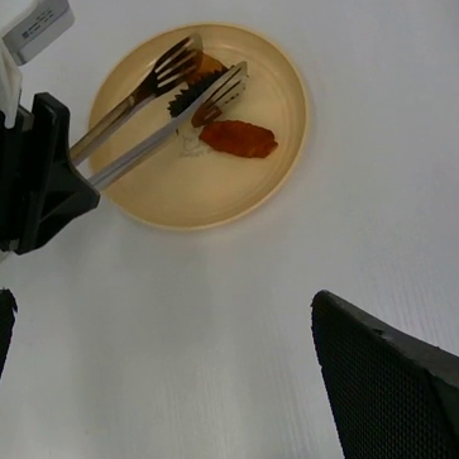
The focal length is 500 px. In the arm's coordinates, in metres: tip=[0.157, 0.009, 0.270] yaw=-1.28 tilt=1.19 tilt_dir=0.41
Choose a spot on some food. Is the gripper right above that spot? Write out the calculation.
Food: at (239, 138)
Where the gripper would land: (249, 349)
Offset right in the picture ≈ 0.000 m
Offset up in the picture ≈ 0.177 m
Picture right, in the arm's axes = (cos(yaw), sin(yaw)) = (cos(-1.28), sin(-1.28)) = (0.287, -0.958)
Picture up, in the arm's axes = (-sin(yaw), cos(yaw)) = (0.958, 0.287)
Move = offset right · picture right + offset up · picture up = 0.000 · (0.287, -0.958) + 0.177 · (0.958, 0.287) = (0.170, 0.051) m
Target = tip + move = (0.157, 0.009) + (0.170, 0.051) = (0.327, 0.060) m
Distance to move = √(0.170² + 0.051²) = 0.177 m
Lined up (within 0.02 m)? 0.177 ≥ 0.02, so no
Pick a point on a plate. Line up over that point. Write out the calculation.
Plate: at (191, 186)
Where the gripper would land: (249, 349)
Offset right in the picture ≈ -0.046 m
Offset up in the picture ≈ 0.142 m
Picture right, in the arm's axes = (cos(yaw), sin(yaw)) = (cos(-1.28), sin(-1.28)) = (0.287, -0.958)
Picture up, in the arm's axes = (-sin(yaw), cos(yaw)) = (0.958, 0.287)
Move = offset right · picture right + offset up · picture up = -0.046 · (0.287, -0.958) + 0.142 · (0.958, 0.287) = (0.123, 0.085) m
Target = tip + move = (0.157, 0.009) + (0.123, 0.085) = (0.280, 0.094) m
Distance to move = √(0.123² + 0.085²) = 0.150 m
Lined up to begin with (within 0.02 m)? 0.150 ≥ 0.02, so no
